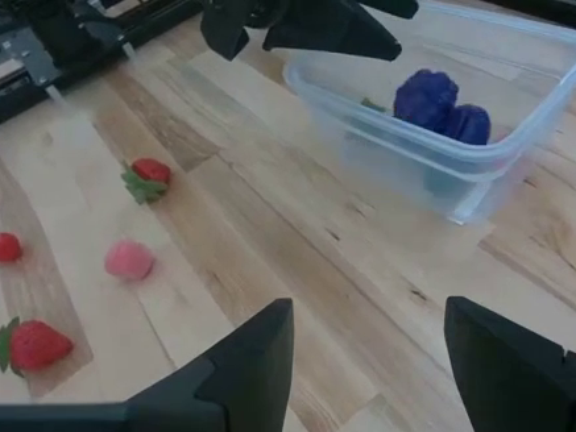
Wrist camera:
Along the tool's pointing axis, how far past the tip is the strawberry @ (28, 347)? Reply in plain English. The strawberry @ (28, 347) is 0.141 meters ahead.
what correction lines the end effector up with the strawberry @ (28, 347)? horizontal and vertical
Reply in plain English. Move 0.210 meters to the left and 0.109 meters down.
